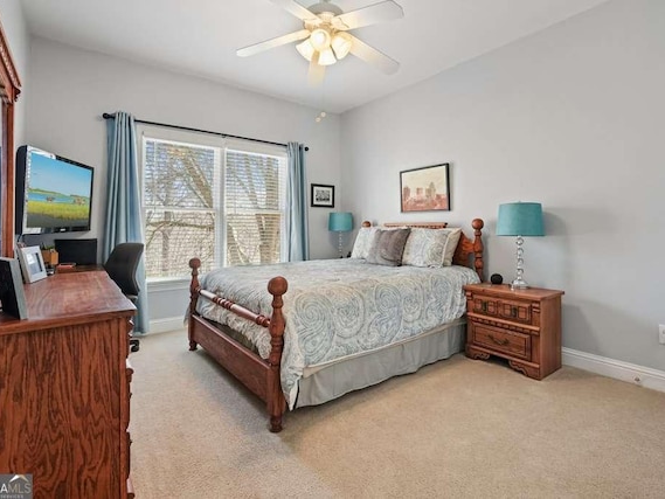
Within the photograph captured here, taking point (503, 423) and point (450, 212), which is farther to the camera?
point (450, 212)

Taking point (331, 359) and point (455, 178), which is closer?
point (331, 359)

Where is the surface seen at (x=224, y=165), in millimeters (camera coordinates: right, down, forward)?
(-1326, -1038, 4330)

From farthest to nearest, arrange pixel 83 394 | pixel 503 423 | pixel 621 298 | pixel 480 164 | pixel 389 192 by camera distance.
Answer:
pixel 389 192 → pixel 480 164 → pixel 621 298 → pixel 503 423 → pixel 83 394

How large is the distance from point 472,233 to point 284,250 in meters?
2.44

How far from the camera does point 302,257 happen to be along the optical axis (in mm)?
4855

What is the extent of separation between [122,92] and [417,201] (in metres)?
3.46

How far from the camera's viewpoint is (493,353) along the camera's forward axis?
303 cm

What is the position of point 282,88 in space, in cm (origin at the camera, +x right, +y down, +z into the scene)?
(-63, -203, 442)

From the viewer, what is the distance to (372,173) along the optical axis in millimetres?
4946

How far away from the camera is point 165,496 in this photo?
5.01ft

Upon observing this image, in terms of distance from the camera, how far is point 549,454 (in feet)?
5.96

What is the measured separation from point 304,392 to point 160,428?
2.82 feet

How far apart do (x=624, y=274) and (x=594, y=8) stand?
7.00ft

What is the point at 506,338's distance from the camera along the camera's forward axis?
2930mm

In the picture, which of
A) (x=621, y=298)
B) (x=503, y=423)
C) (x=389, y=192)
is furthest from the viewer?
(x=389, y=192)

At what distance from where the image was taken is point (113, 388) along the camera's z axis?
1.14 meters

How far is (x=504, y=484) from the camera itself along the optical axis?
5.25 ft

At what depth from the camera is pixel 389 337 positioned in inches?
103

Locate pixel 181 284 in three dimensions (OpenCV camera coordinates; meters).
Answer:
(-1.76, 0.41, 4.10)

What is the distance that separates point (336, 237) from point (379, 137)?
1.61 metres

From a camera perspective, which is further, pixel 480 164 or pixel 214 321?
pixel 480 164

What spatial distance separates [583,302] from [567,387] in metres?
0.78
